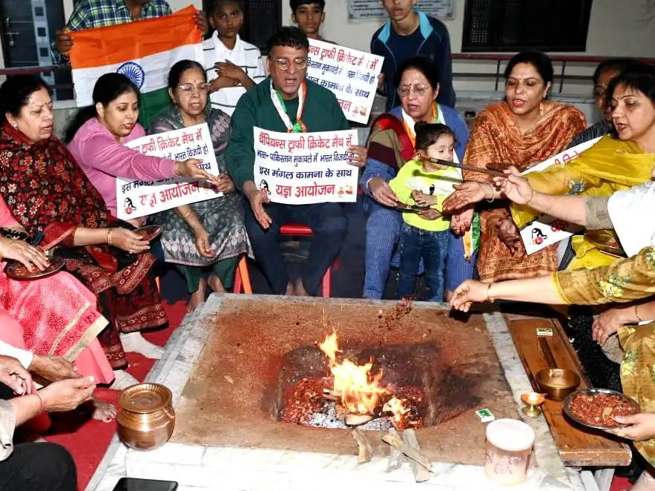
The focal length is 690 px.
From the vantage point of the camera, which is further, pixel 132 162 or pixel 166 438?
pixel 132 162

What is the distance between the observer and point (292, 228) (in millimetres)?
5232

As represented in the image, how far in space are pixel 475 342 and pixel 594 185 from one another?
4.49 feet

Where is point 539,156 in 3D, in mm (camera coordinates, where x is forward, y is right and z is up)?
(4908, 1500, 624)

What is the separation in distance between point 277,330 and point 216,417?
86 centimetres

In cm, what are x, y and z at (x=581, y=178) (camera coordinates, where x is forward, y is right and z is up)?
(432, 159, 42)

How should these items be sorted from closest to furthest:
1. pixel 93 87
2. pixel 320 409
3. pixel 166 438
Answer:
1. pixel 166 438
2. pixel 320 409
3. pixel 93 87

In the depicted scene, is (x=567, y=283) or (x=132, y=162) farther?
(x=132, y=162)

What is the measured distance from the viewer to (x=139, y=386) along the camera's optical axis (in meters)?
3.07

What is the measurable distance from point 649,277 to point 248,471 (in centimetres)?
207

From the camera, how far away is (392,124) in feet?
16.6

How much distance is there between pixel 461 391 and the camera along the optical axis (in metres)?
3.42

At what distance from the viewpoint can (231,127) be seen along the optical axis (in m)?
5.36

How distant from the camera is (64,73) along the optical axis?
35.6ft

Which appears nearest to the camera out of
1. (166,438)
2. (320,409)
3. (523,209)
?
(166,438)

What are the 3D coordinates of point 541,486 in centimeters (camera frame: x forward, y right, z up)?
(275, 87, -98)

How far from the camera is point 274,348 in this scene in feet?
12.4

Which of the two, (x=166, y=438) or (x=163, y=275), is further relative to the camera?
(x=163, y=275)

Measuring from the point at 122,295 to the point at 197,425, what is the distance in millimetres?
1966

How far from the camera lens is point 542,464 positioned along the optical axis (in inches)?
113

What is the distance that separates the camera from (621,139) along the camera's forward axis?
4266 mm

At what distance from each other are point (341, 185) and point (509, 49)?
6.44 metres

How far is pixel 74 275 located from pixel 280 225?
1.59 meters
